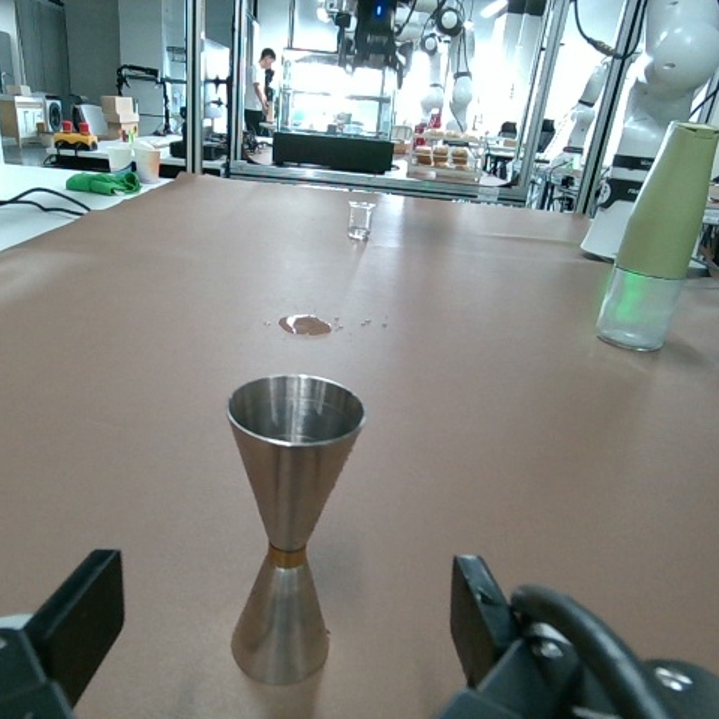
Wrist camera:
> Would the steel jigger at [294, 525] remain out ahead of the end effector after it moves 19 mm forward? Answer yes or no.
Yes
